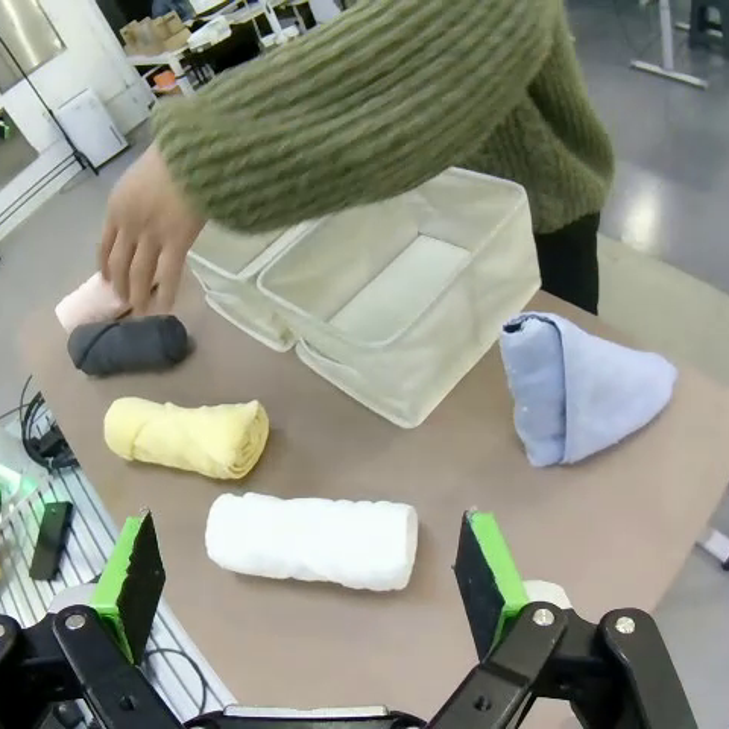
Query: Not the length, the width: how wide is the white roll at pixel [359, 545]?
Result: 3.2 inches
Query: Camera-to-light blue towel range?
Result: 17.4 inches
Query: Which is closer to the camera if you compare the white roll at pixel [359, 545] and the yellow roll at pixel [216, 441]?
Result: The white roll
